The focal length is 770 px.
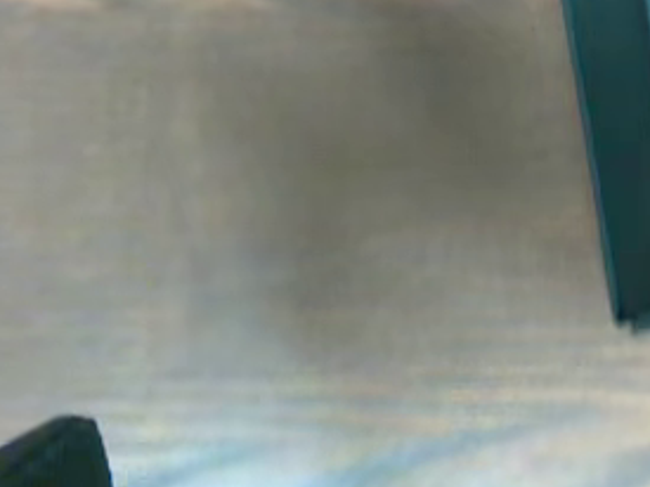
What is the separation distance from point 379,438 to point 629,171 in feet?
0.450

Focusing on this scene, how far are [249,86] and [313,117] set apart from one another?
0.098ft

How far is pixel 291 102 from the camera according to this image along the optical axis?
0.324 metres

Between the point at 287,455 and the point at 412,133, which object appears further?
the point at 412,133

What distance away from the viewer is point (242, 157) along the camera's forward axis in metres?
0.320

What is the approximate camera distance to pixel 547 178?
12.27 inches

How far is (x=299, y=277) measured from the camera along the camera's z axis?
309mm

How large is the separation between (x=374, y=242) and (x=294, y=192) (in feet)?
0.125

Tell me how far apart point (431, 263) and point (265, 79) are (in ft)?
0.340

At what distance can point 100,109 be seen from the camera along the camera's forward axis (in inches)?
12.86

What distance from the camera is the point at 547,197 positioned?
310 millimetres

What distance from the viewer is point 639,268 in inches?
10.56

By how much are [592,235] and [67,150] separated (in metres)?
0.214

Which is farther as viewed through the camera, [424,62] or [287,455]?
[424,62]

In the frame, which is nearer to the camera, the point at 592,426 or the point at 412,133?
the point at 592,426

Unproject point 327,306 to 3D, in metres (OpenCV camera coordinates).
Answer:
(0.002, 0.024, 0.307)

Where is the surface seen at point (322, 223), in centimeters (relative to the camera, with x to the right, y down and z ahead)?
(0.0, -0.8, 31.3)

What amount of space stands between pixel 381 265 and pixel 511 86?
0.096 metres

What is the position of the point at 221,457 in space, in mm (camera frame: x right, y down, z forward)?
(-36, 78, 298)

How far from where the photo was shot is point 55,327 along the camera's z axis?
0.310 meters

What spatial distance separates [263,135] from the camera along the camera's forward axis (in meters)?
0.321
